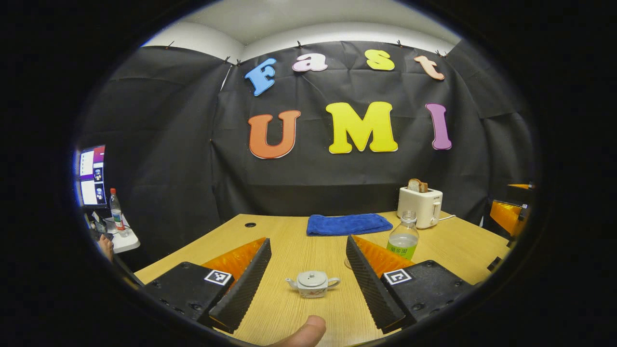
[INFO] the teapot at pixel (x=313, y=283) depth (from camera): 22 cm
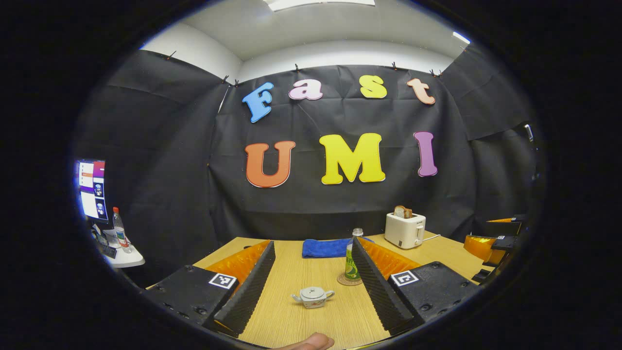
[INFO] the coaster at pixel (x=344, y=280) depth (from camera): 37 cm
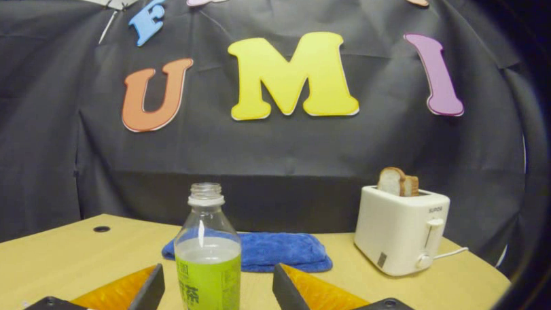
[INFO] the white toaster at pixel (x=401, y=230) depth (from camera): 32 cm
